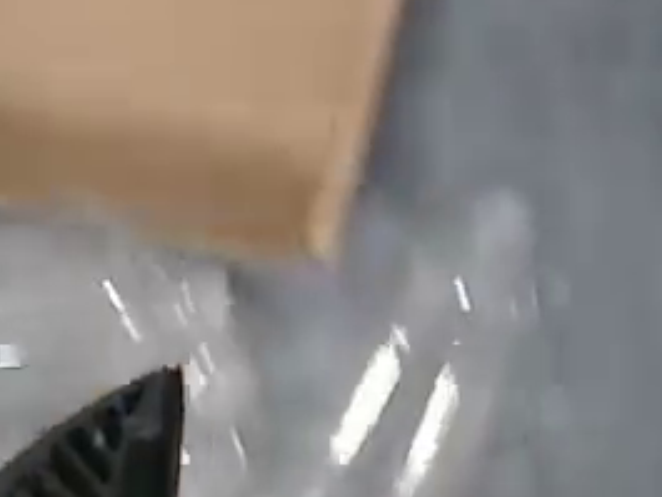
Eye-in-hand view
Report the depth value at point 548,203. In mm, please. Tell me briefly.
Seen from the camera, point 548,203 lies at a depth of 309 millimetres.
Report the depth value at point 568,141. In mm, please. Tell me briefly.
Seen from the camera, point 568,141 lies at a depth of 313 millimetres.
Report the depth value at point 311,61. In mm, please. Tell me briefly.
Seen from the camera, point 311,61 lies at a depth of 337 millimetres.
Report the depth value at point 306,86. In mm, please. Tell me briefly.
Seen from the camera, point 306,86 lies at a depth of 336 millimetres.
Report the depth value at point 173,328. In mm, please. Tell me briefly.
Seen from the camera, point 173,328 lies at a depth of 305 millimetres.
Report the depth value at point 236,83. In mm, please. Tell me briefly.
Seen from the camera, point 236,83 lies at a depth of 337 millimetres.
